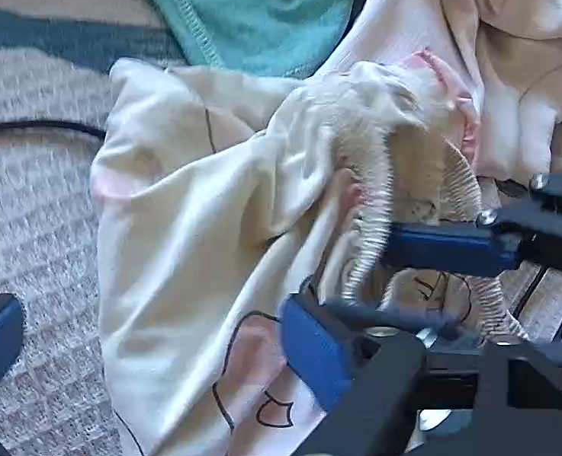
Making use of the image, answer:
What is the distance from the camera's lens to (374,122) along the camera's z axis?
21.0 centimetres

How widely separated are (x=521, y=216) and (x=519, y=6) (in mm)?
267

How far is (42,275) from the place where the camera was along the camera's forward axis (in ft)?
0.603

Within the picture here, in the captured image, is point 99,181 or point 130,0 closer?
point 99,181

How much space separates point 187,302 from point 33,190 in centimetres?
7.4

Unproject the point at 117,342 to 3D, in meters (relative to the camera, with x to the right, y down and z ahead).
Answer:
(-0.051, 0.037, 0.174)

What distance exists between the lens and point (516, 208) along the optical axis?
0.194 meters

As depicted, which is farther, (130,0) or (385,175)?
(130,0)

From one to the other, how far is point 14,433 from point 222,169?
4.48 inches

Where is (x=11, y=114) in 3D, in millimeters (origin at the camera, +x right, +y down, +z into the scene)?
(-107, -45, 207)

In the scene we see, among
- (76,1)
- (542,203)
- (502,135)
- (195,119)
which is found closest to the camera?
(542,203)

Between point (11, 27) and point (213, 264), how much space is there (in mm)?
148

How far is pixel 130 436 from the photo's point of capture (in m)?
0.175

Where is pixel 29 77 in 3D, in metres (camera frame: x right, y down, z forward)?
(-0.106, -0.064, 0.220)

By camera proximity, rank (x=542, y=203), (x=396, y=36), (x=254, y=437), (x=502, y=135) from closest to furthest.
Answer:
1. (x=254, y=437)
2. (x=542, y=203)
3. (x=396, y=36)
4. (x=502, y=135)

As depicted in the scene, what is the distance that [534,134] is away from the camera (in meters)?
0.376

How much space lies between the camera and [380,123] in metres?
0.210

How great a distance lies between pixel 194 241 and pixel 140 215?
2.1 cm

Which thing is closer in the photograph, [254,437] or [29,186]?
[254,437]

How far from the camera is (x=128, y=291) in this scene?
181 mm

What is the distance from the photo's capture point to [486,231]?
0.191 metres

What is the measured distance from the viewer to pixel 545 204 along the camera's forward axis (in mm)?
193

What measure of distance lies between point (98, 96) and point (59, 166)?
44 mm
